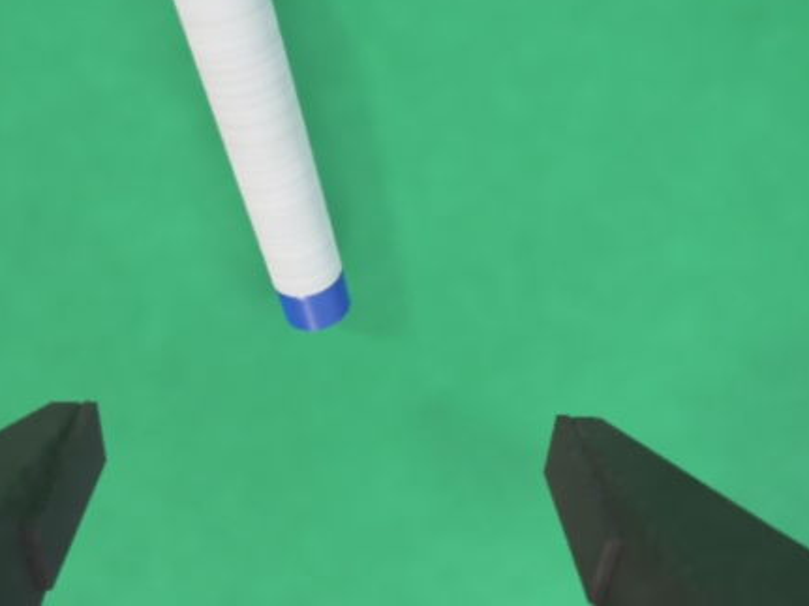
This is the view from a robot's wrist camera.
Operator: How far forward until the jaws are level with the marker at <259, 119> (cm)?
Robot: 4.3 centimeters
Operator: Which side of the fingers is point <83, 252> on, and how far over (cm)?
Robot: 5.3 centimeters to the left
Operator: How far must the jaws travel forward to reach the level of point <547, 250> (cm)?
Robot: 9.9 centimeters
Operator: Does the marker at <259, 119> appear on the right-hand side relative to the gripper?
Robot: No
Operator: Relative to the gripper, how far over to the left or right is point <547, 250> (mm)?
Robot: 63 millimeters to the right
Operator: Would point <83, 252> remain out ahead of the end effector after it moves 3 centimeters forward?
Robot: Yes
